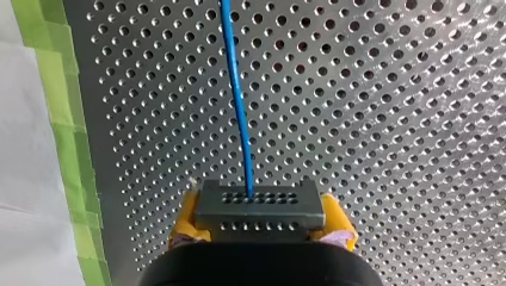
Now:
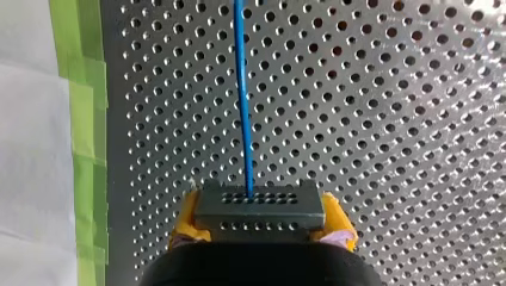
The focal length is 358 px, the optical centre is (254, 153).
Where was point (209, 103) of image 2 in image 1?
[181, 61]
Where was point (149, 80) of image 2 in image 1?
[117, 41]
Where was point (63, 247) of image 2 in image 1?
[57, 215]
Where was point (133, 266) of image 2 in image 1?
[127, 228]
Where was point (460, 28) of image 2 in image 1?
out of view
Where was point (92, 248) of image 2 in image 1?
[85, 213]
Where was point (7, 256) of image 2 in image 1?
[5, 228]
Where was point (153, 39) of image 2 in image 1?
out of view
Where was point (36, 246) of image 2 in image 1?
[31, 216]
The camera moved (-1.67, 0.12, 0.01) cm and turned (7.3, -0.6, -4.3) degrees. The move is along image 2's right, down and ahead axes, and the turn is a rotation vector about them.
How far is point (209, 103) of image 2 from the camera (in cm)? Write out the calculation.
Same point in image 1: (181, 61)
Lens distortion: small
Corrected for the turn = (181, 61) rotated by (-7.3, 0.6, 4.3) degrees = (192, 104)
Disparity in x = 192 - 209 = -17 px
Pixels from centre = 192 - 254 = -62 px
Depth = (focal length * move right - pixels from centre * move ahead) / disparity = (358 * (-1.67) - (-62) * 0.01) / (-17) = (-597.86 - (-0.62)) / (-17) = -597.24 / (-17) = 35.1 cm
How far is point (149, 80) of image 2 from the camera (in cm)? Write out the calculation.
Same point in image 1: (117, 41)
Lens distortion: small
Corrected for the turn = (117, 41) rotated by (-7.3, 0.6, 4.3) degrees = (132, 80)
Disparity in x = 132 - 149 = -17 px
Pixels from centre = 132 - 254 = -122 px
Depth = (focal length * move right - pixels from centre * move ahead) / disparity = (358 * (-1.67) - (-122) * 0.01) / (-17) = (-597.86 - (-1.22)) / (-17) = -596.64 / (-17) = 35.1 cm
